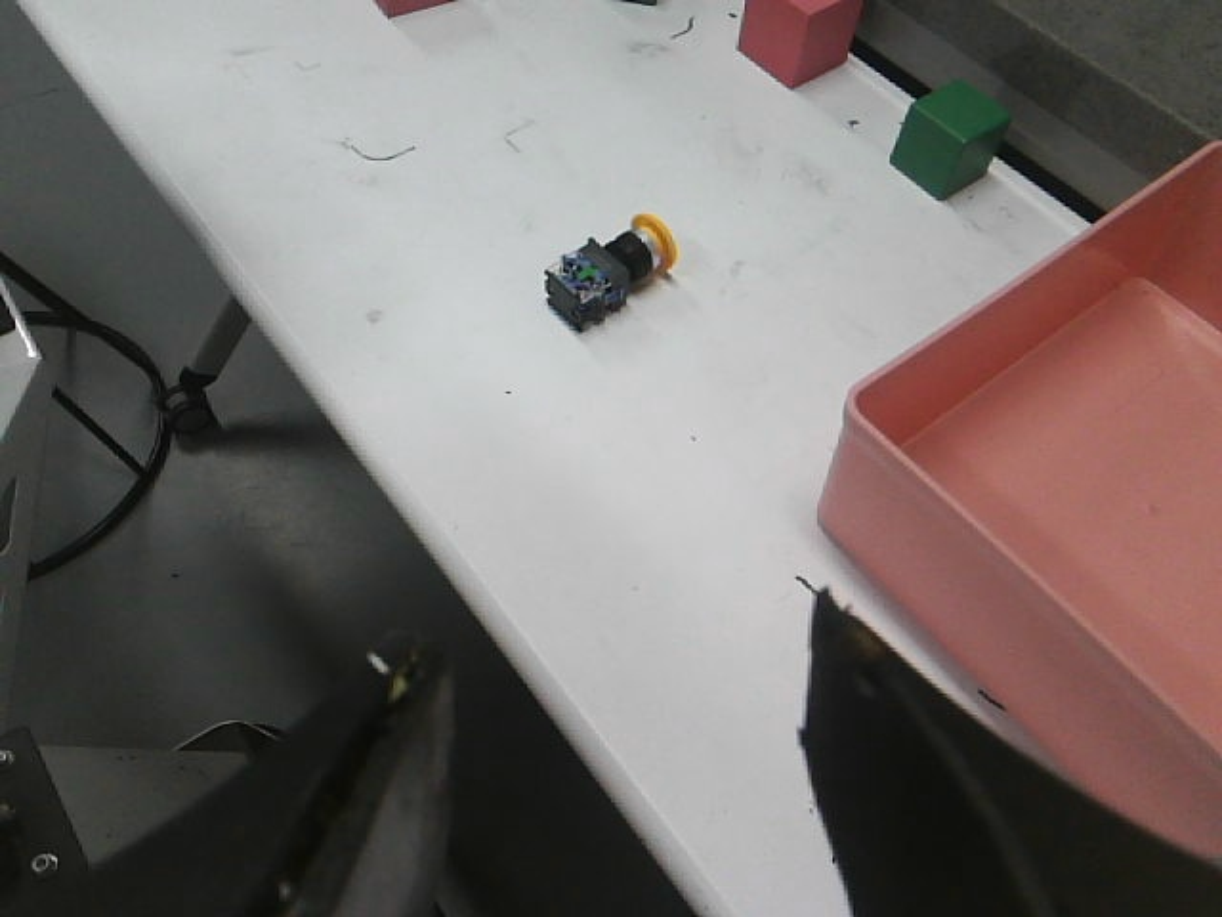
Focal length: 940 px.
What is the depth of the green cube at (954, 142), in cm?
63.3
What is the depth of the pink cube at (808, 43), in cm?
66.9
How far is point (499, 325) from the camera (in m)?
0.547
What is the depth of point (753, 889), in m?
0.387
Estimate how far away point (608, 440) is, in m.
0.509
